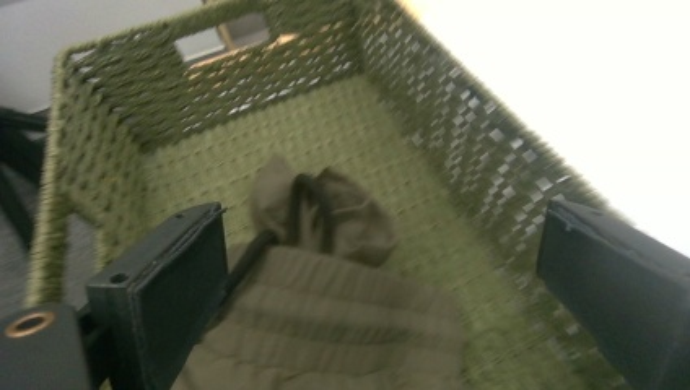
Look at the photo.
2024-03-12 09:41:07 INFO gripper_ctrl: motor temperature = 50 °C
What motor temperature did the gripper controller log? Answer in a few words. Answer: 50 °C
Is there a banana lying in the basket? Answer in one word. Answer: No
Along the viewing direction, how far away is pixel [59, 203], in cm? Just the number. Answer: 20.2
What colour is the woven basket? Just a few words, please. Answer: Olive green
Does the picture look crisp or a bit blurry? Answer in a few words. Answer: A bit blurry
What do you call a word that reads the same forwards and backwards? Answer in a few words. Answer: A palindrome
